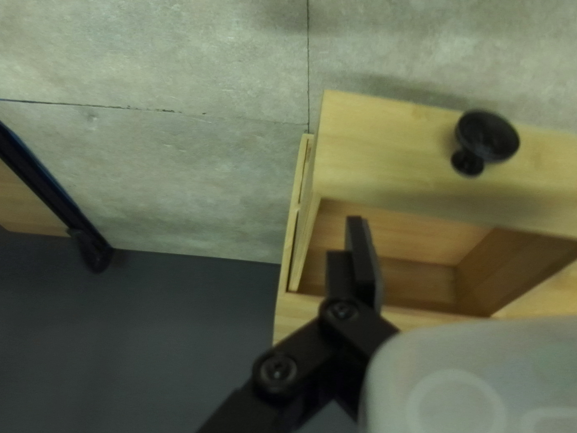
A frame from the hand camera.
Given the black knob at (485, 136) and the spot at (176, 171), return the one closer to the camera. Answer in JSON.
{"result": "black knob at (485, 136)"}

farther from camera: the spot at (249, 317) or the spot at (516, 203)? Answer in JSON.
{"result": "spot at (249, 317)"}

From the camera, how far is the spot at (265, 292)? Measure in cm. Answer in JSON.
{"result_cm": 66.3}

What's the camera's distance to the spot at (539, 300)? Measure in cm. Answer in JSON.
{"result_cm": 33.0}

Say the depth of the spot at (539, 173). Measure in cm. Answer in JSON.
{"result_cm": 21.7}

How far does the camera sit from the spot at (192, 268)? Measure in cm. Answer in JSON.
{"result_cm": 68.4}

